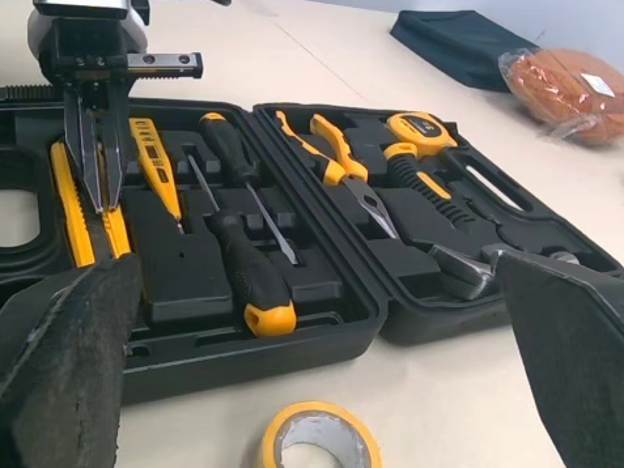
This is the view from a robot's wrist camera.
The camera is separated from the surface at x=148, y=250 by 0.252 m.
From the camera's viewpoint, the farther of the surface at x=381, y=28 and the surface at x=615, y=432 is the surface at x=381, y=28.
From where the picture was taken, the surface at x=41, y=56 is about 0.270 m away.
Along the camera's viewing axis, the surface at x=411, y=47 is 0.802 m out.
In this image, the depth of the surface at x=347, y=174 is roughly 0.369 m.
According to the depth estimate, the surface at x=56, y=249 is 0.233 m from the camera.
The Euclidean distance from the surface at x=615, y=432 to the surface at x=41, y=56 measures 0.301 m.
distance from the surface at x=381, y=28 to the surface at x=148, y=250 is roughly 0.731 m
